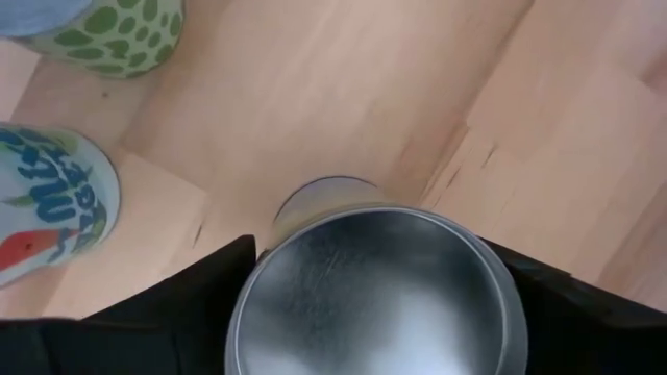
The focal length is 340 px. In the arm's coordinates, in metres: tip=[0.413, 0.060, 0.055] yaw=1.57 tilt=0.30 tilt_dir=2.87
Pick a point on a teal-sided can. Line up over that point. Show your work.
Teal-sided can: pixel (58, 180)
Going straight down, the gripper lands at: (363, 246)
Offset right in the image ≈ -0.106 m
Offset up in the image ≈ 0.021 m
Image right, in the arm's axes = (cos(yaw), sin(yaw)) = (cos(1.57), sin(1.57)) = (0.001, 1.000)
Image up, in the arm's axes = (-sin(yaw), cos(yaw)) = (-1.000, 0.001)
Move = offset right · image right + offset up · image up = -0.106 · (0.001, 1.000) + 0.021 · (-1.000, 0.001) = (-0.021, -0.106) m
New position = tip + move = (0.413, 0.060) + (-0.021, -0.106) = (0.392, -0.046) m
Length of the move = √((-0.021)² + (-0.106)²) = 0.108 m
Lined up before moving (within 0.02 m)? 0.108 ≥ 0.02, so no
